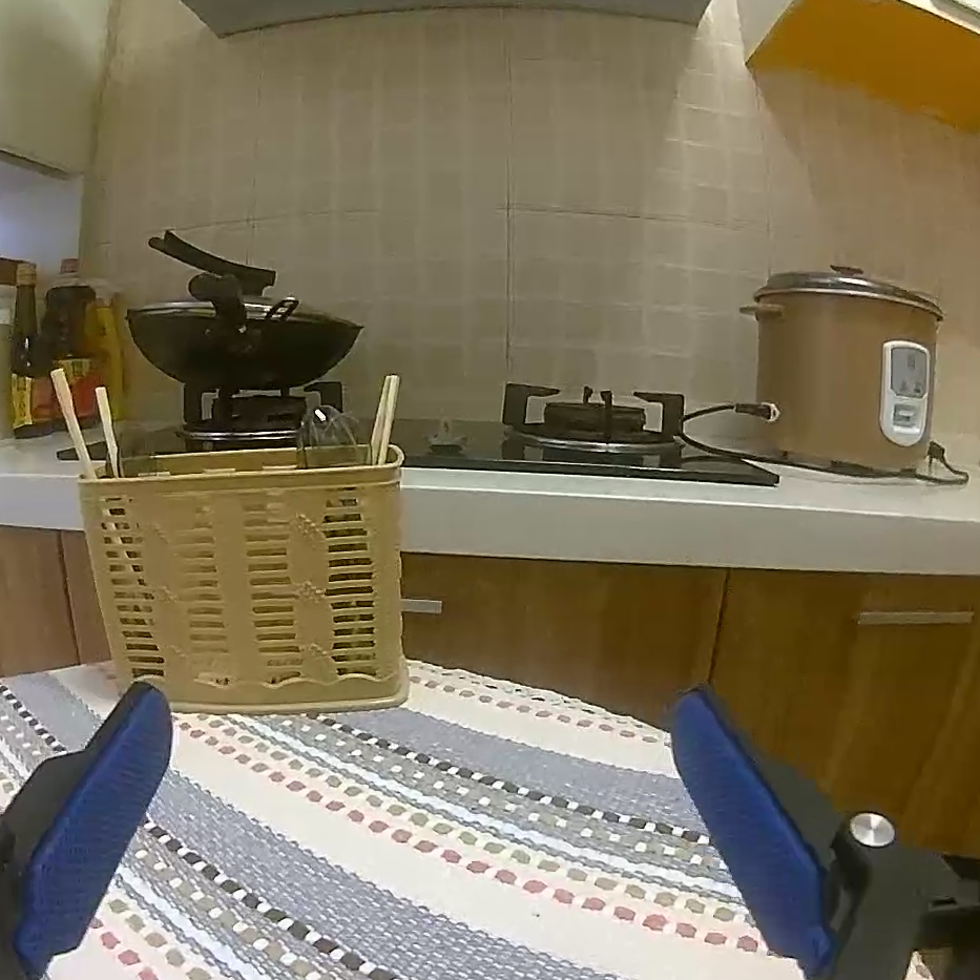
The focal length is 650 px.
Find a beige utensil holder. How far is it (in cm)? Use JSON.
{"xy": [246, 575], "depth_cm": 34.5}
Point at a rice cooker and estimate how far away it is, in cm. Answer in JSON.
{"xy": [847, 348], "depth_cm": 63.6}
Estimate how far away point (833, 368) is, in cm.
65.7
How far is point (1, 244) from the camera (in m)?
1.055
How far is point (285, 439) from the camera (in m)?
0.712
